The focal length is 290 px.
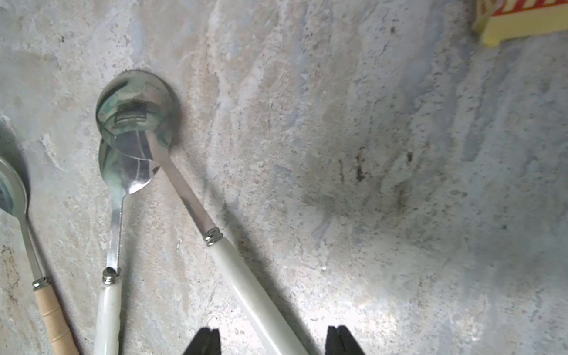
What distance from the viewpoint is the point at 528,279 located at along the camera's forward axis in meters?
0.114

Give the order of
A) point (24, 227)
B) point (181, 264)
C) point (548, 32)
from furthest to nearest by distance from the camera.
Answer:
point (24, 227) > point (181, 264) > point (548, 32)

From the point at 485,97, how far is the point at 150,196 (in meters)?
0.155

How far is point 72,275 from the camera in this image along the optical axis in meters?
0.176

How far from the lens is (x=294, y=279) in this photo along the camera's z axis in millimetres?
137

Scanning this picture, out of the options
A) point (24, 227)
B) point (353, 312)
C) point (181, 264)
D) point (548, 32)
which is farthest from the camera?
point (24, 227)

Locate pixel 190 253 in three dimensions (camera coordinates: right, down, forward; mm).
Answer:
(-49, 37, 151)

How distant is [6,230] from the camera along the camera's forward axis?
188 millimetres

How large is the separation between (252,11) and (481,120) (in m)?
0.100

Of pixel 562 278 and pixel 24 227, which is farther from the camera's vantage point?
pixel 24 227

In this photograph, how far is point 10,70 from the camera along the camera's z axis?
171 mm

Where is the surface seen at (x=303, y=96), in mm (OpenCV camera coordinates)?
(8, -32, 127)

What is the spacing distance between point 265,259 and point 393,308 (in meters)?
0.058

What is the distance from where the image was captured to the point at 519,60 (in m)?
0.107

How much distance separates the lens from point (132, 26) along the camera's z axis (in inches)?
5.73

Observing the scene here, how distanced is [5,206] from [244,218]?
0.161 meters

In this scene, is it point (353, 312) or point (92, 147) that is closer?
point (353, 312)

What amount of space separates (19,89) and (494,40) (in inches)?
9.64

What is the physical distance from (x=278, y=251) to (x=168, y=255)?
0.063 metres

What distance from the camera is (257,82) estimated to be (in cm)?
13.2

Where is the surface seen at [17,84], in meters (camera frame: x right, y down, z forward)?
(-0.166, -0.054, 0.171)

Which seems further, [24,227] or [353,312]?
[24,227]

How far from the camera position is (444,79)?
0.371 ft
